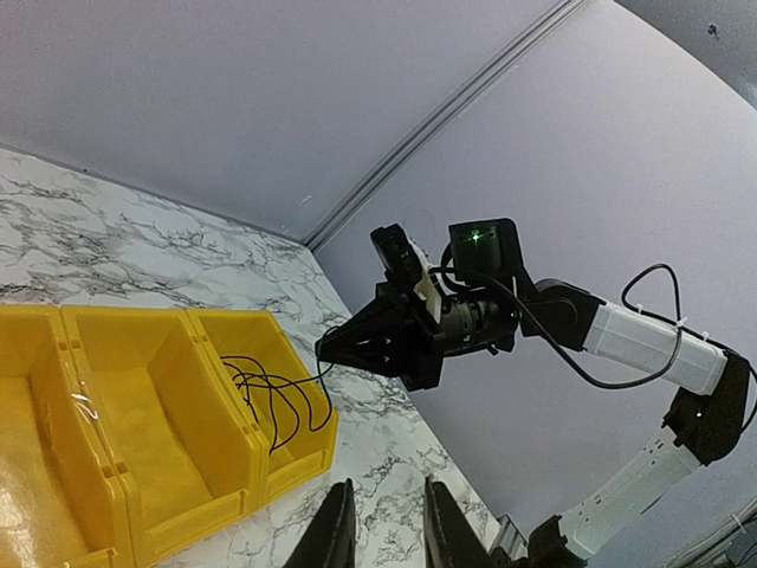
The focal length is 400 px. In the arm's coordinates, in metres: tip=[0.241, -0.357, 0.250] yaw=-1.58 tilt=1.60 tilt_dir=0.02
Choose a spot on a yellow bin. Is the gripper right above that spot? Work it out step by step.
Yellow bin: pixel (185, 456)
Where the gripper would land: below the image
Gap right in the image: about -0.010 m
Gap up in the image: about 0.155 m
Image right, in the arm's axes = (cos(yaw), sin(yaw)) = (cos(-1.58), sin(-1.58)) = (-0.009, -1.000)
Image up, in the arm's axes = (-sin(yaw), cos(yaw)) = (1.000, -0.009)
Move = gap right * image right + gap up * image up = -0.010 * (-0.009, -1.000) + 0.155 * (1.000, -0.009) = (0.155, 0.009) m
Goal = tip + move = (0.241, -0.357) + (0.155, 0.009) = (0.396, -0.348) m
Length of the move = sqrt(0.155^2 + 0.009^2) = 0.155 m
Lined up (within 0.02 m)? 0.155 >= 0.02, so no
